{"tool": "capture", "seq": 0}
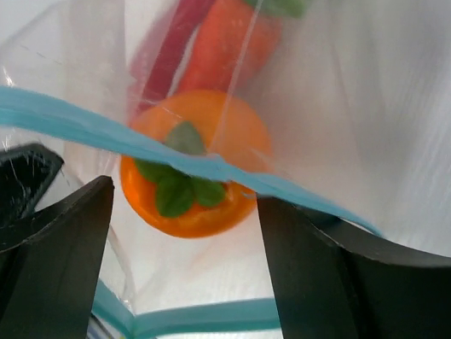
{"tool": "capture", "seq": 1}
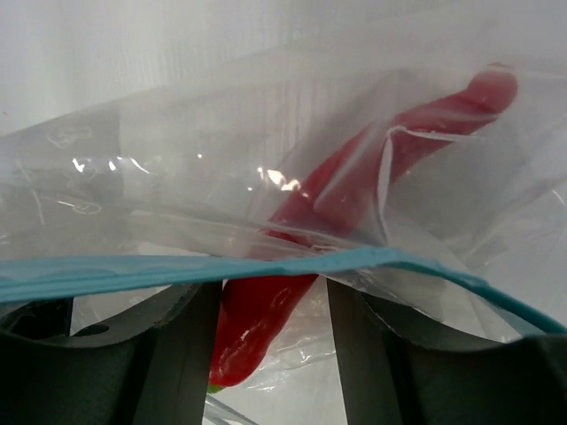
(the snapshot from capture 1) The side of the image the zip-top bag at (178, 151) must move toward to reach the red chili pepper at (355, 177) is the right.
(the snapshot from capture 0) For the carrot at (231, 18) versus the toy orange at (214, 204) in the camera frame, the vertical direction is up.
